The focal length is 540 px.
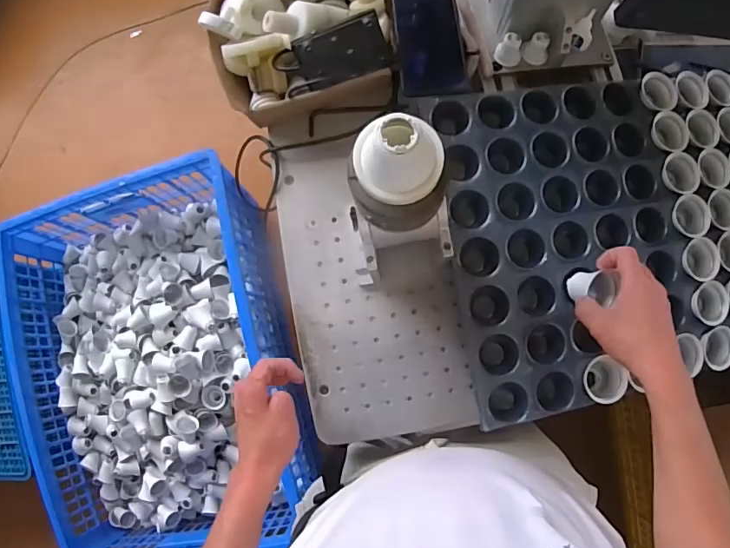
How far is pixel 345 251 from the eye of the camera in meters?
0.631

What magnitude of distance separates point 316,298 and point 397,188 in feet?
0.948

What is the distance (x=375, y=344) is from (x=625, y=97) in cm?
43.3

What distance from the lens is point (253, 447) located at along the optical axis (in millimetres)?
453

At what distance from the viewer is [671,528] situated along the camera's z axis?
370mm

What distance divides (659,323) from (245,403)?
38.0 cm

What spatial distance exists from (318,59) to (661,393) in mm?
483

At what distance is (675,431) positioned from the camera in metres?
0.385

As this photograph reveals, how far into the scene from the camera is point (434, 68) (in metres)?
0.821

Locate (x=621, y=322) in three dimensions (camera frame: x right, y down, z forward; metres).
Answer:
(0.231, 0.045, 0.444)

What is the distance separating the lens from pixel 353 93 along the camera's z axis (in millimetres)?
596

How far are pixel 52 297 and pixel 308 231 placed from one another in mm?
1073

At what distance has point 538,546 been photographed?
28.7 centimetres

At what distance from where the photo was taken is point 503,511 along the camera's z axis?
1.073 ft

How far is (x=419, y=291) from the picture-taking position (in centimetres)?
62.0

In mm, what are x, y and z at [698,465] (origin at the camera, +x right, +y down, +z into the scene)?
(278, 168, 368)

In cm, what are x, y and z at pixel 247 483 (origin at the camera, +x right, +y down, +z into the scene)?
(-10.7, 18.4, 43.9)
